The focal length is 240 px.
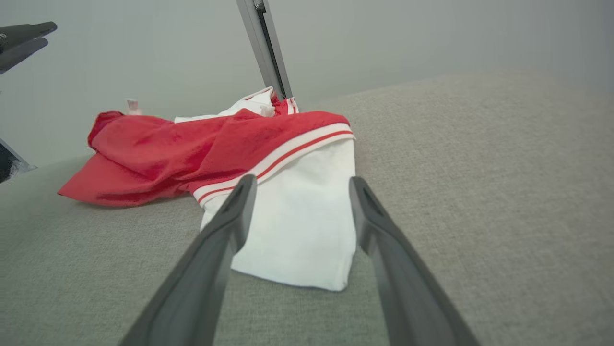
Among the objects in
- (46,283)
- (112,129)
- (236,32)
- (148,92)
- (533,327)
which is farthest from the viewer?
(148,92)

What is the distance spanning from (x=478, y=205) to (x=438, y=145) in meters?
0.070

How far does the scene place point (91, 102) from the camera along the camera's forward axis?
2.221 ft

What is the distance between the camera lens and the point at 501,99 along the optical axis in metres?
0.246

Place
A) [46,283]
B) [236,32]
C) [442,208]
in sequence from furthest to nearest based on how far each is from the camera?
[236,32], [46,283], [442,208]

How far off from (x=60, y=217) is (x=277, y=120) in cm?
27.4

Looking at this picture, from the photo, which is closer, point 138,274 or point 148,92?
point 138,274

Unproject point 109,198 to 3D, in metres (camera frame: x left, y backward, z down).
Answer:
(0.195, -0.227, 0.028)

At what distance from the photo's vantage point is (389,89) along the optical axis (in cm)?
34.0

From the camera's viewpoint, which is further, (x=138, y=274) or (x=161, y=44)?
(x=161, y=44)

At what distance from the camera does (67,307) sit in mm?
159

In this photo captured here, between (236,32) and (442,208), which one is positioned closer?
(442,208)

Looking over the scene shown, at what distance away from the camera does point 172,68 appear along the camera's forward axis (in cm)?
60.8

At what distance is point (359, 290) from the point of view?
0.130 m

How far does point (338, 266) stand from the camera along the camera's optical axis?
0.140 m

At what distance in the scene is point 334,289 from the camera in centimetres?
13.2

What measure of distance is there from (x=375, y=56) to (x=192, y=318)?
2.076 ft

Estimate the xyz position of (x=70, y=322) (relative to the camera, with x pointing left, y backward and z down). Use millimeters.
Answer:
(162, -150, 104)

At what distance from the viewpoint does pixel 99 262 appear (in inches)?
7.29

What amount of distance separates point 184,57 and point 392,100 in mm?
546

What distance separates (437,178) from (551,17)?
650 millimetres

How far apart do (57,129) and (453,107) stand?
3.614 feet

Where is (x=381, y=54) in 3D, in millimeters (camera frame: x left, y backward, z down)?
(-181, -566, -281)
